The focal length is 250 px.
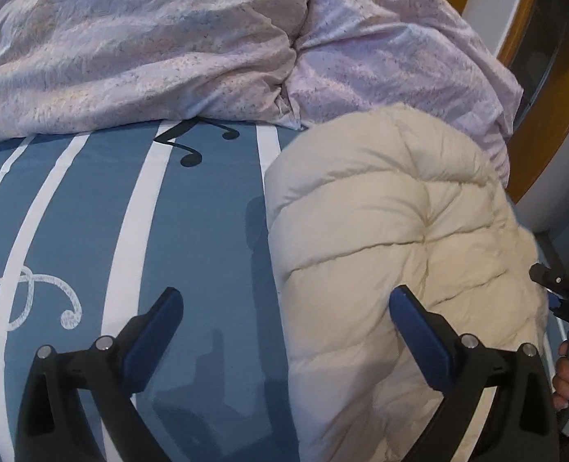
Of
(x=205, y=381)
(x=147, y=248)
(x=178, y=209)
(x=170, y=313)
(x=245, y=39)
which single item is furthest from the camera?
(x=245, y=39)

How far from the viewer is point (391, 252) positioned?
0.413 ft

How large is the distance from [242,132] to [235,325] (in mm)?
238

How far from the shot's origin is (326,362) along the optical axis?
111 millimetres

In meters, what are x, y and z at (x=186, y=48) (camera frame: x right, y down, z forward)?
(-0.123, -0.225, 0.233)

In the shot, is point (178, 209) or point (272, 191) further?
point (178, 209)

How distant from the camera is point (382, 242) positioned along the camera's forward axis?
0.421 ft

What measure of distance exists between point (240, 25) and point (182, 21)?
0.072 m

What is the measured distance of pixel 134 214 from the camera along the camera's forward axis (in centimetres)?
19.3

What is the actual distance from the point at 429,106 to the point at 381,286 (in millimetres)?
335

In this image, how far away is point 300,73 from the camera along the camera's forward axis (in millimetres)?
302

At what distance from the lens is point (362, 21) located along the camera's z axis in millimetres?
228

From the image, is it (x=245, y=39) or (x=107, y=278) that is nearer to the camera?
(x=107, y=278)

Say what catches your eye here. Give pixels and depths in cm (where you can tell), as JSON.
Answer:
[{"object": "bed", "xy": [207, 240], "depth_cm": 19.7}, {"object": "rumpled lilac duvet", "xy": [158, 48], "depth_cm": 21.7}, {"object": "cream puffer jacket", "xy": [391, 240]}]

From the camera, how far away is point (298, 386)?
0.372 feet

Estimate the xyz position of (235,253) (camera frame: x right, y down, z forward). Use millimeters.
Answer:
(-39, 18, 196)

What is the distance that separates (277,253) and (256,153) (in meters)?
0.164

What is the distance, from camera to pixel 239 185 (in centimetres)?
24.4
